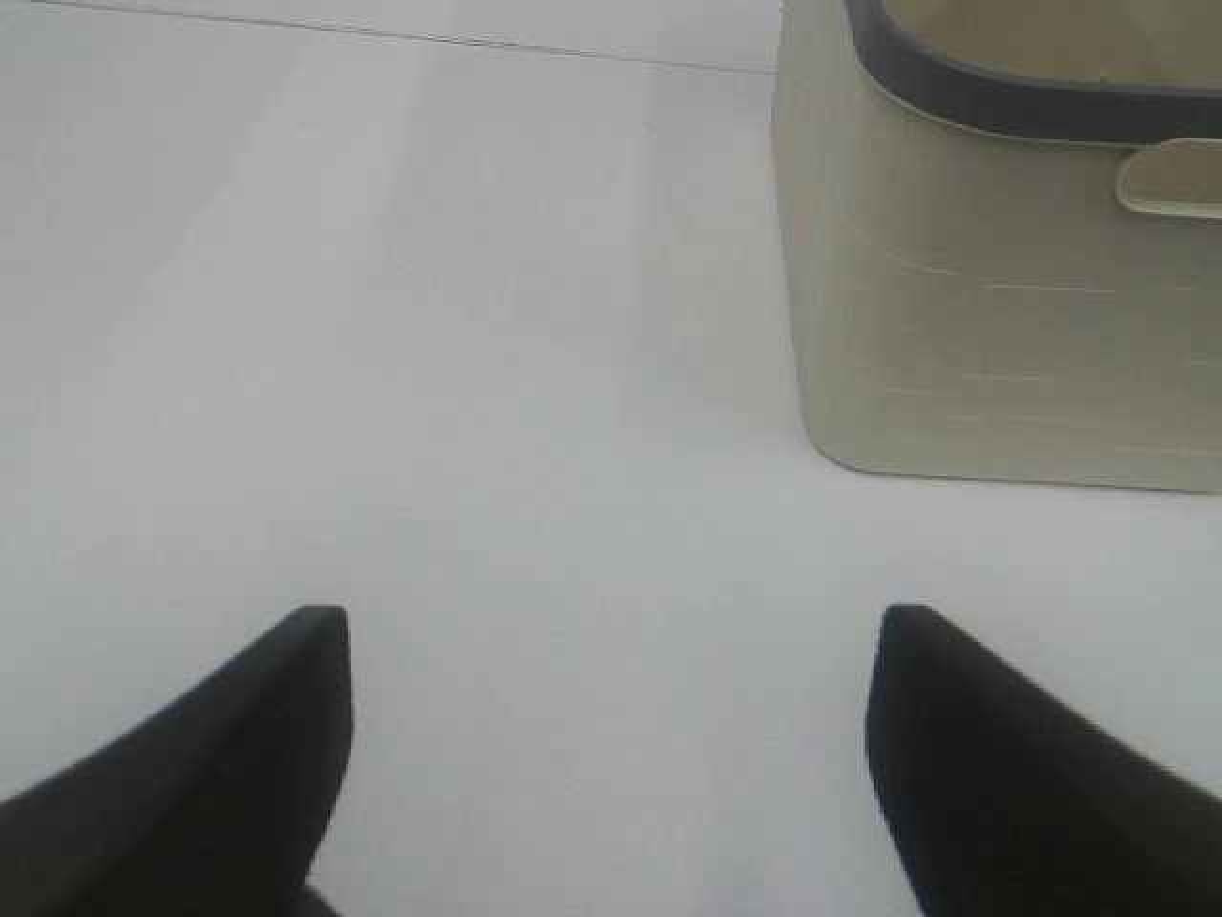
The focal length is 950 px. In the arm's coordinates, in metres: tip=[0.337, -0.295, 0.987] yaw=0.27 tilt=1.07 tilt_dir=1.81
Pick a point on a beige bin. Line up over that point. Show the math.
Beige bin: pixel (1012, 251)
Where the gripper would land: below the image
Error right in the image ≈ 0.150 m
Error up in the image ≈ 0.207 m
Image right, in the arm's axes = (cos(yaw), sin(yaw)) = (cos(0.27), sin(0.27)) = (0.964, 0.267)
Image up, in the arm's axes = (-sin(yaw), cos(yaw)) = (-0.267, 0.964)
Move = error right × image right + error up × image up = 0.150 × (0.964, 0.267) + 0.207 × (-0.267, 0.964) = (0.089, 0.240) m
New position = tip + move = (0.337, -0.295) + (0.089, 0.240) = (0.426, -0.055) m
Length of the move = √(0.089² + 0.240²) = 0.256 m
Lined up before the move (within 0.02 m)? 0.256 ≥ 0.02, so no
